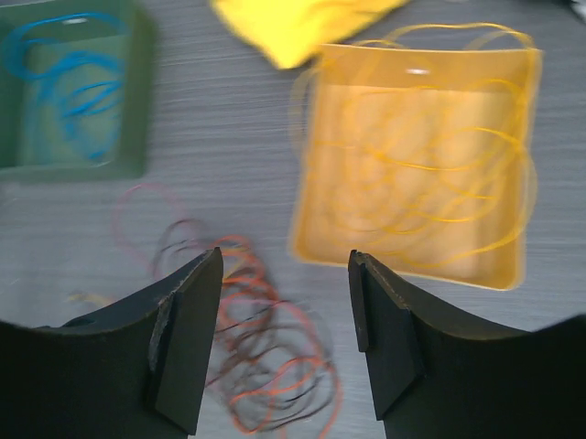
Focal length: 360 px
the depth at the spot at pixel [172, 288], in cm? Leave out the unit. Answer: 10.0
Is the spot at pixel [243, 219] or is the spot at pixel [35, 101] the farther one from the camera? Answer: spot at pixel [35, 101]
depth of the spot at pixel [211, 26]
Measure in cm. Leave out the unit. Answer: 42.8
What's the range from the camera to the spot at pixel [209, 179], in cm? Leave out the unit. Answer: 39.8
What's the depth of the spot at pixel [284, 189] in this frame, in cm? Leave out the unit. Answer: 37.9
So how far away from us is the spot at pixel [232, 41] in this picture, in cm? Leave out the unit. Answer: 42.0
